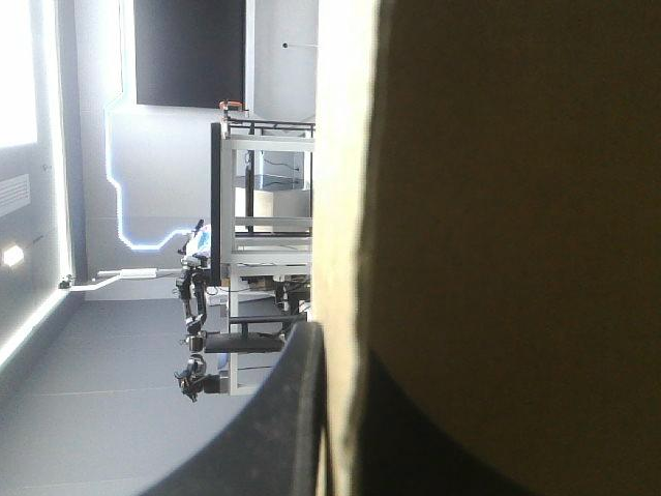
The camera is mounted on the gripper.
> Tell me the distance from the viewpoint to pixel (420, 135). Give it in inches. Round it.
~3 in
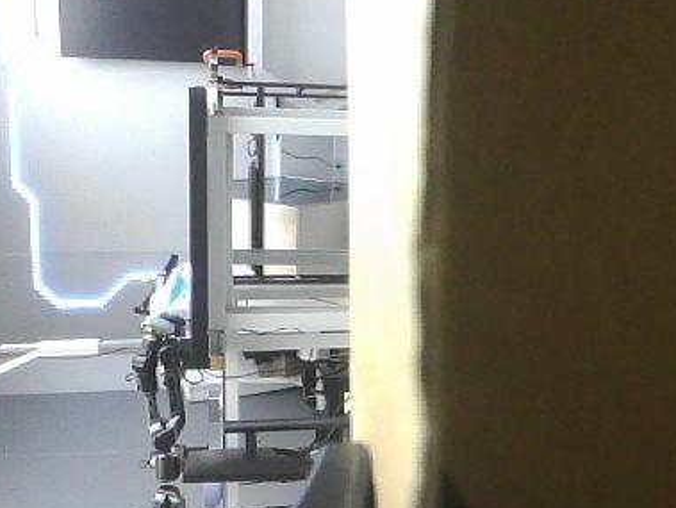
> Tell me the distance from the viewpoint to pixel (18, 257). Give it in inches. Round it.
~187 in
